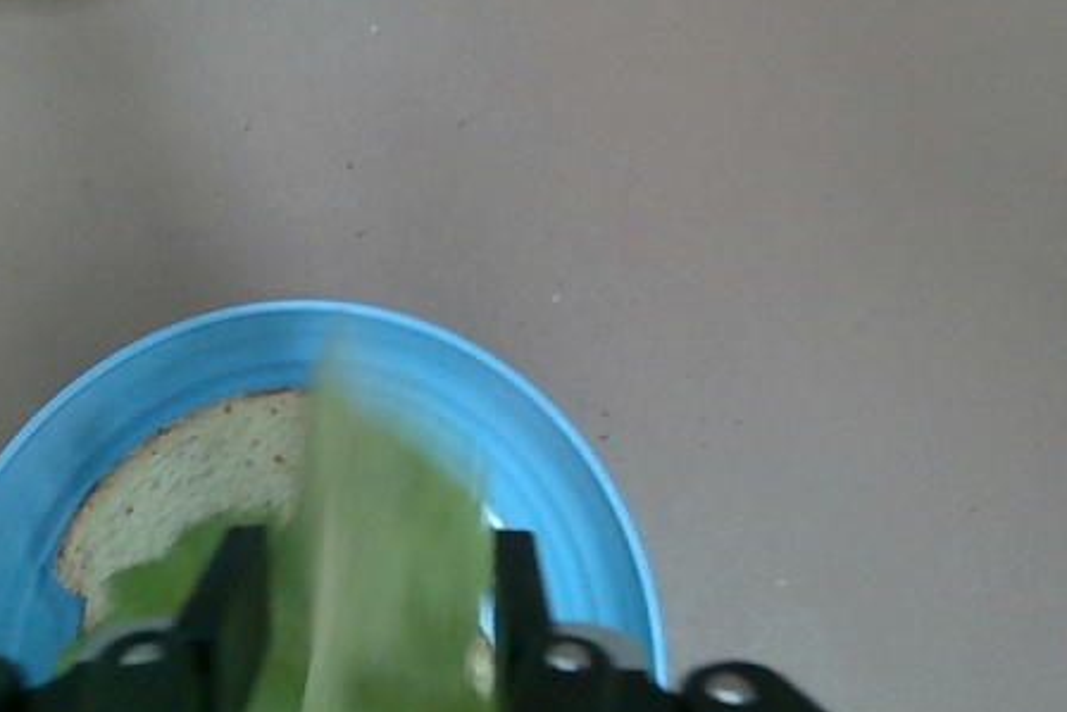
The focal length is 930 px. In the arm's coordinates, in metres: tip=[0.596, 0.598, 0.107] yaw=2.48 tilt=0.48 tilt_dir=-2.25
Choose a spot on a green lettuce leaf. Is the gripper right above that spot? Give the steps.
Green lettuce leaf: at (382, 558)
Where the gripper would land: (386, 585)
Error right in the picture: about -0.001 m
Error up in the picture: about 0.005 m
Picture right, in the arm's axes = (cos(yaw), sin(yaw)) = (cos(2.48), sin(2.48)) = (-0.789, 0.614)
Picture up, in the arm's axes = (-sin(yaw), cos(yaw)) = (-0.614, -0.789)
Move = error right * picture right + error up * picture up = -0.001 * (-0.789, 0.614) + 0.005 * (-0.614, -0.789) = (-0.002, -0.005) m
Target = tip + move = (0.596, 0.598) + (-0.002, -0.005) = (0.594, 0.593) m
Length of the move = sqrt((-0.002)^2 + (-0.005)^2) = 0.005 m
Lined up (within 0.02 m)? 0.005 < 0.02, so yes
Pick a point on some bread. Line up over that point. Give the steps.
Bread: at (189, 472)
Where the gripper would land: (386, 585)
Error right in the picture: about -0.058 m
Error up in the picture: about 0.031 m
Picture right, in the arm's axes = (cos(yaw), sin(yaw)) = (cos(2.48), sin(2.48)) = (-0.789, 0.614)
Picture up, in the arm's axes = (-sin(yaw), cos(yaw)) = (-0.614, -0.789)
Move = error right * picture right + error up * picture up = -0.058 * (-0.789, 0.614) + 0.031 * (-0.614, -0.789) = (0.027, -0.060) m
Target = tip + move = (0.596, 0.598) + (0.027, -0.060) = (0.623, 0.538) m
Length of the move = sqrt(0.027^2 + (-0.060)^2) = 0.066 m
Already lined up (within 0.02 m)? 0.066 >= 0.02, so no
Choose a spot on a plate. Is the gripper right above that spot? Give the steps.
Plate: at (579, 484)
Where the gripper would land: (386, 585)
Error right in the picture: about 0.050 m
Error up in the picture: about 0.027 m
Picture right, in the arm's axes = (cos(yaw), sin(yaw)) = (cos(2.48), sin(2.48)) = (-0.789, 0.614)
Picture up, in the arm's axes = (-sin(yaw), cos(yaw)) = (-0.614, -0.789)
Move = error right * picture right + error up * picture up = 0.050 * (-0.789, 0.614) + 0.027 * (-0.614, -0.789) = (-0.056, 0.009) m
Target = tip + move = (0.596, 0.598) + (-0.056, 0.009) = (0.540, 0.607) m
Length of the move = sqrt((-0.056)^2 + 0.009^2) = 0.057 m
Lined up (within 0.02 m)? 0.057 >= 0.02, so no
